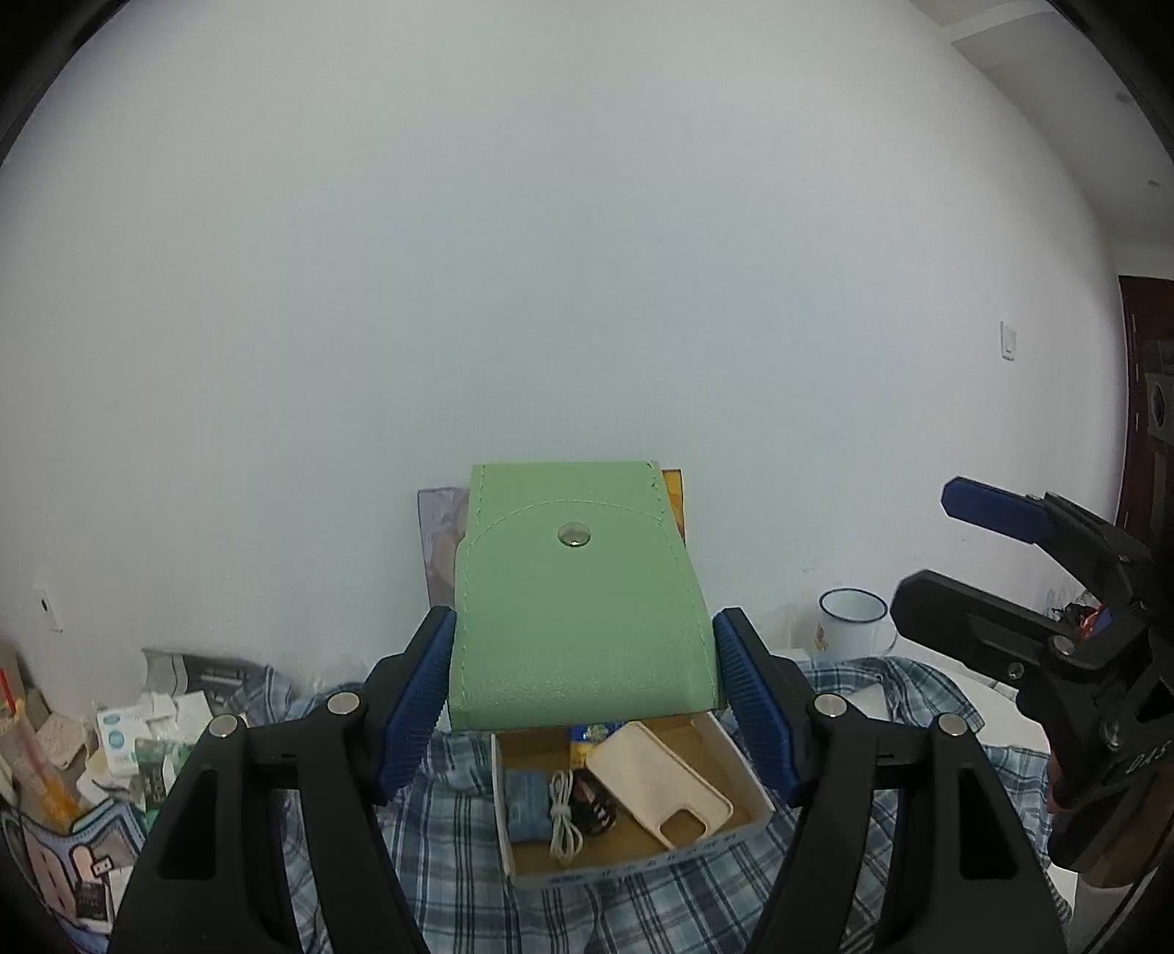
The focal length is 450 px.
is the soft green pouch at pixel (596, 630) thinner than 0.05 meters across nope
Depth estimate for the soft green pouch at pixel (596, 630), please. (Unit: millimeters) About 110 millimeters from the camera.
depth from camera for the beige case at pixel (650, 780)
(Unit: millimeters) 369 millimeters from the camera.
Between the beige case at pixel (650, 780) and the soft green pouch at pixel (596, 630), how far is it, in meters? It comes to 0.358 meters.
